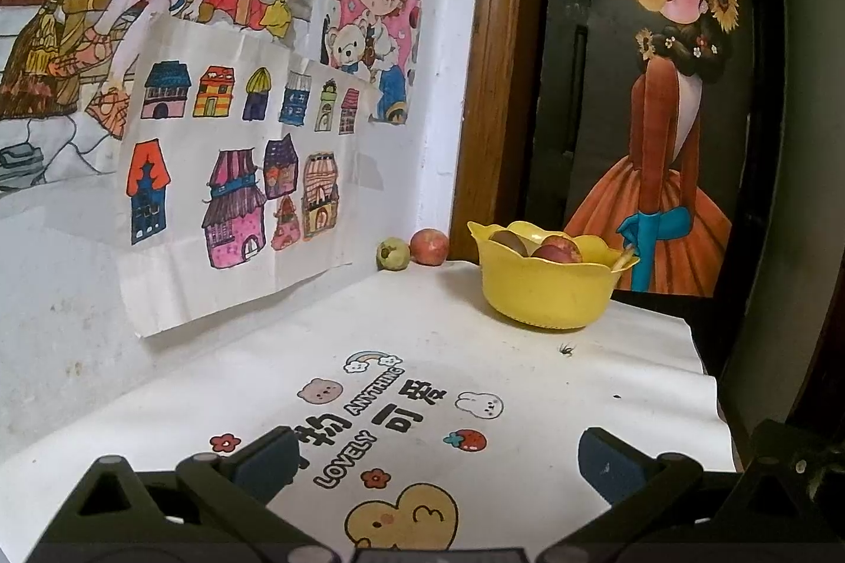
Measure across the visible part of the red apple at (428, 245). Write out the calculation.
Actual size ≈ 6.5 cm
Edges: (426, 265), (430, 228)
Size in the image = √((430 - 426)² + (265 - 228)²) = 37 px
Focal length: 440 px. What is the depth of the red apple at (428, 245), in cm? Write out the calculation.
Distance = focal length × actual size / size in the image = 440 × 6.5 / 37 = 77.3 cm
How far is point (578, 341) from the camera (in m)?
0.515
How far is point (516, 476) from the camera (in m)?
0.286
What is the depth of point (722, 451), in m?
0.320
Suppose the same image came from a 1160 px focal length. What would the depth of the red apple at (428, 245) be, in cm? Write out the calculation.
Distance = focal length × actual size / size in the image = 1160 × 6.5 / 37 = 203.8 cm
